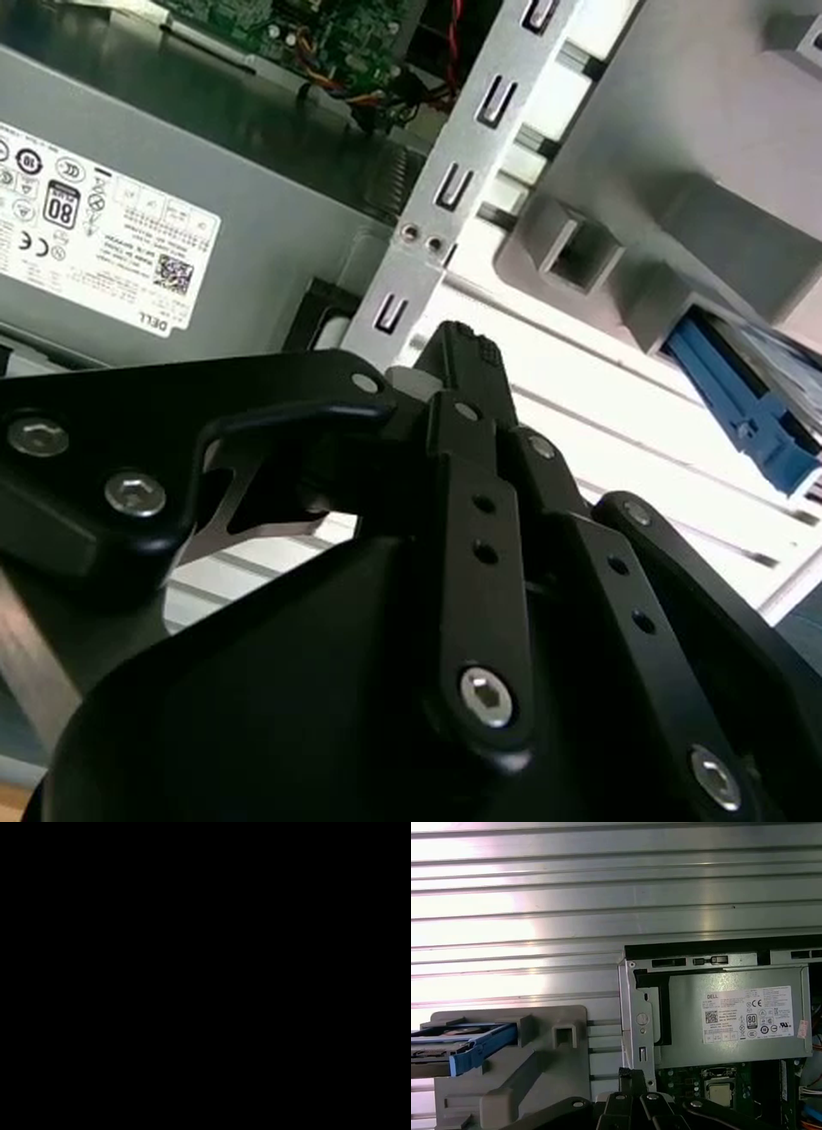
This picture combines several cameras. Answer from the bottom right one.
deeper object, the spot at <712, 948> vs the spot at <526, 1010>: The spot at <526, 1010>.
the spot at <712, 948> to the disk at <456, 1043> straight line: 24.1 centimeters.
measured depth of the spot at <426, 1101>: 36.0 centimeters.
